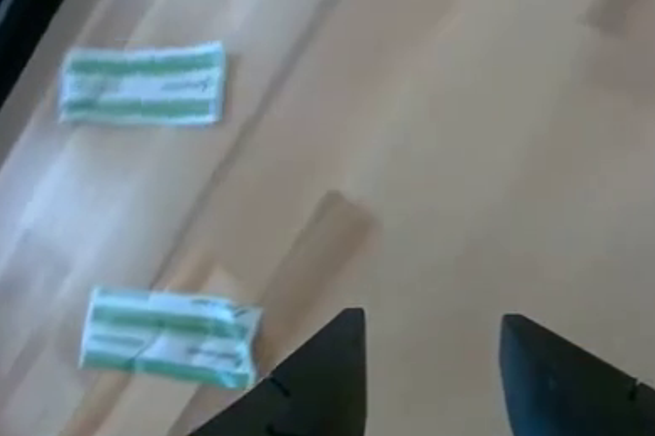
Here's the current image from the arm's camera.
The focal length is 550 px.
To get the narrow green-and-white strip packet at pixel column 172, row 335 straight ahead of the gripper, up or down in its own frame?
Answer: Down
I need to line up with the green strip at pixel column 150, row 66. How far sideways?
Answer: Left 11.8 centimetres
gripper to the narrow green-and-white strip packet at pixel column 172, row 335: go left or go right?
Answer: Left
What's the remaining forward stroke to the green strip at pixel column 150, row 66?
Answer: 16.0 centimetres
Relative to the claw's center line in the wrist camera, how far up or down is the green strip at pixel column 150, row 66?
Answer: Up 4.6 centimetres
